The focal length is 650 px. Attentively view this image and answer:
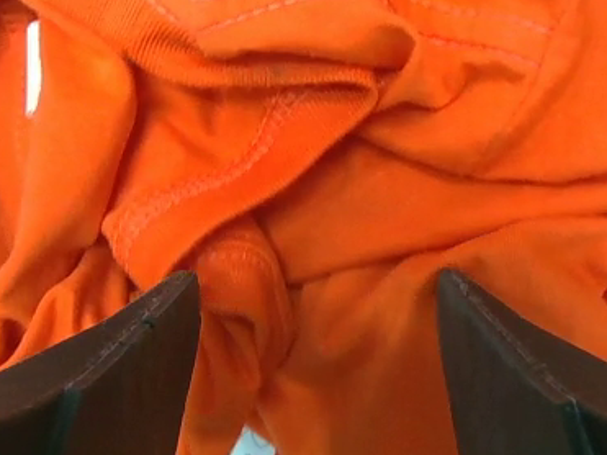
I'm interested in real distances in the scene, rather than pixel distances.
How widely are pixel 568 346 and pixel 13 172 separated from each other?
14.4cm

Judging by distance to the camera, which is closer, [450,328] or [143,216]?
[450,328]

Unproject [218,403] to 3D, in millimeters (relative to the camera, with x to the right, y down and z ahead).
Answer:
(-21, 44, 162)

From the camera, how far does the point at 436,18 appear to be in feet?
0.473

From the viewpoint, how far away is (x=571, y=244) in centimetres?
14.8

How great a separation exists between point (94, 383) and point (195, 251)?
7.5cm

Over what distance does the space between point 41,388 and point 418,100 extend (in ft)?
0.334

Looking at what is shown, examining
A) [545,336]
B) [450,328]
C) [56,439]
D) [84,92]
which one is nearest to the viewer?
[56,439]

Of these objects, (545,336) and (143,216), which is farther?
(143,216)

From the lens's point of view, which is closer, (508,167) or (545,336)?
(545,336)

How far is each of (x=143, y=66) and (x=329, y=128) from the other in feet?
0.155

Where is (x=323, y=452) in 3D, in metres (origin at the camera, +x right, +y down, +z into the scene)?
(0.005, 0.058, 0.168)

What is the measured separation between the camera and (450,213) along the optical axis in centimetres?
15.5

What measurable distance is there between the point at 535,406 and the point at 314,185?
0.093 metres

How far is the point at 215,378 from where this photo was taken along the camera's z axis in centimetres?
15.9

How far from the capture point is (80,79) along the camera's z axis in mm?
158

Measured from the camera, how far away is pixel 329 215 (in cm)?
16.3

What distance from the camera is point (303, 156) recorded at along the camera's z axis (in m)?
0.155

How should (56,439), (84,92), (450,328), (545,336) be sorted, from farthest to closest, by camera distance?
1. (84,92)
2. (450,328)
3. (545,336)
4. (56,439)

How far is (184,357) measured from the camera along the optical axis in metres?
0.134

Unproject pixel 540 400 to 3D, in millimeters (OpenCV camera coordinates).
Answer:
(29, 21, 79)

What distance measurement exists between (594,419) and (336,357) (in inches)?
4.03

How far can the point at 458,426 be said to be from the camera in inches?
5.02
